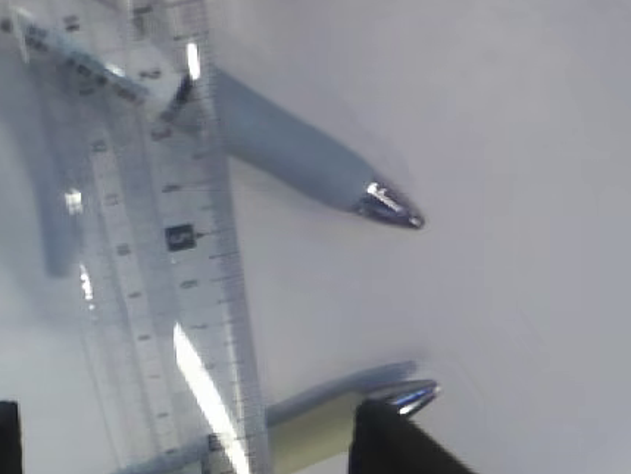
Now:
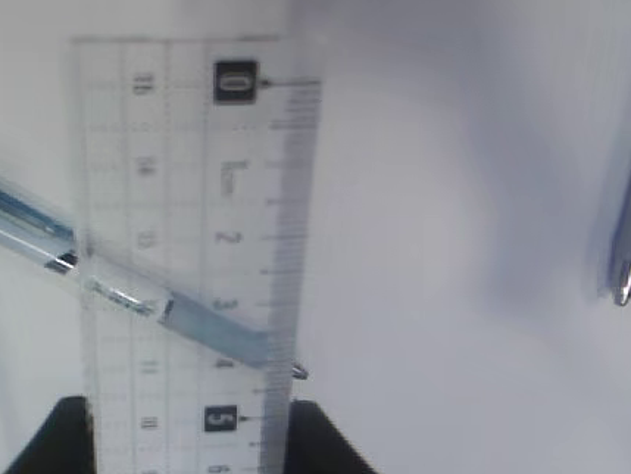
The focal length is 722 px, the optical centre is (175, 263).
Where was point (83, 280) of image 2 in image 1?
[13, 20]
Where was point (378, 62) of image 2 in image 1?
out of view
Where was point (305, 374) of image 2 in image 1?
[413, 217]
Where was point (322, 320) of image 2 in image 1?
[469, 125]
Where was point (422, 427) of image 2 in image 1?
[590, 311]
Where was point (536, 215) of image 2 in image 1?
out of view
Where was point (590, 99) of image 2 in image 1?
out of view
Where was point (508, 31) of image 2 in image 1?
out of view
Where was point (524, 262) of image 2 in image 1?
out of view
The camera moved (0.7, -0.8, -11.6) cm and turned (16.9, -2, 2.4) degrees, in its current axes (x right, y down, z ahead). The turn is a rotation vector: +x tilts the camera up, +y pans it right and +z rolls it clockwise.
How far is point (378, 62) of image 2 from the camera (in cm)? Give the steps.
Same point in image 1: out of view, so can't triangulate
Depth by eye ≈ 23.0 cm
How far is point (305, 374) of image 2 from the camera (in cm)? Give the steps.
Same point in image 1: (413, 217)
Lens distortion: small
Without the rotation = (413, 217) rotated by (-16.9, 2, -2.4) degrees = (450, 423)
Disparity in x = 450 - 305 = 145 px
Pixels from centre = 450 - 175 = 275 px
Depth = (focal length × move right - pixels from centre × move ahead) / disparity = (722 × 0.7 - 275 × (-11.6)) / 145 = (505.4 - (-3190)) / 145 = 3695.4 / 145 = 25.5 cm
